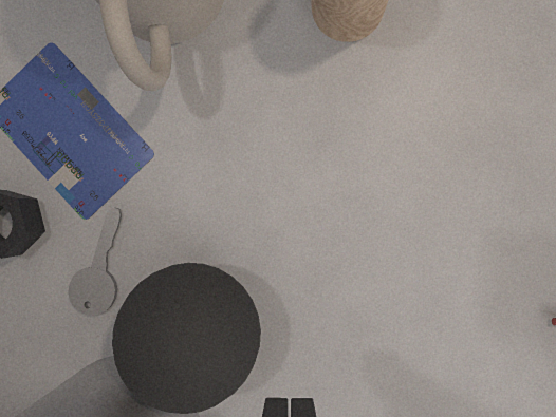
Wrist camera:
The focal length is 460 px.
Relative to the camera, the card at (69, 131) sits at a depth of 253 millimetres.
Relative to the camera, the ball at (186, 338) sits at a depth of 183 millimetres.
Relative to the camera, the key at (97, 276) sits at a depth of 250 millimetres.
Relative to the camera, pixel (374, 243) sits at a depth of 240 millimetres.
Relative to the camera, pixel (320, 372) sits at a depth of 244 millimetres.
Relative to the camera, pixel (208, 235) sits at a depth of 248 millimetres.
